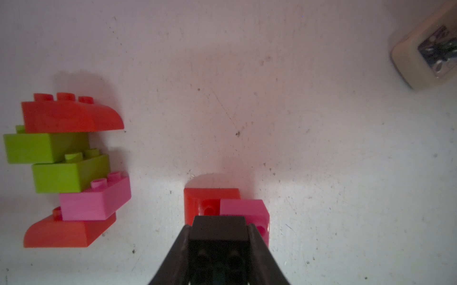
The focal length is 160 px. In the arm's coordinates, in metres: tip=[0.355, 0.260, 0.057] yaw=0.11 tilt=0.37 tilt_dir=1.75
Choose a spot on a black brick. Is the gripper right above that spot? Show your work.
Black brick: at (219, 237)
Spot straight below the gripper: (222, 233)
Error right in the picture ≈ -0.001 m
Error up in the picture ≈ 0.010 m, after correcting for the viewing angle (in raw pixels, the point is below the landing spot)
Picture right, in the arm's axes = (cos(yaw), sin(yaw)) = (cos(0.11), sin(0.11)) = (0.994, 0.110)
Picture up, in the arm's axes = (-sin(yaw), cos(yaw)) = (-0.110, 0.994)
Move = error right · picture right + error up · picture up = -0.001 · (0.994, 0.110) + 0.010 · (-0.110, 0.994) = (-0.002, 0.010) m
New position = tip + move = (0.355, 0.260) + (-0.002, 0.010) = (0.353, 0.270) m
Length of the move = √((-0.002)² + 0.010²) = 0.010 m
Lined up (within 0.02 m)? 0.010 < 0.02, so yes
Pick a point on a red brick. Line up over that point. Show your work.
Red brick: at (210, 193)
Spot straight below the gripper: (222, 233)
Error right in the picture ≈ -0.011 m
Error up in the picture ≈ 0.008 m
Picture right, in the arm's axes = (cos(yaw), sin(yaw)) = (cos(0.11), sin(0.11)) = (0.994, 0.110)
Picture up, in the arm's axes = (-sin(yaw), cos(yaw)) = (-0.110, 0.994)
Move = error right · picture right + error up · picture up = -0.011 · (0.994, 0.110) + 0.008 · (-0.110, 0.994) = (-0.012, 0.007) m
New position = tip + move = (0.355, 0.260) + (-0.012, 0.007) = (0.343, 0.267) m
Length of the move = √((-0.012)² + 0.007²) = 0.014 m
Lined up before moving (within 0.02 m)? 0.014 < 0.02, so yes
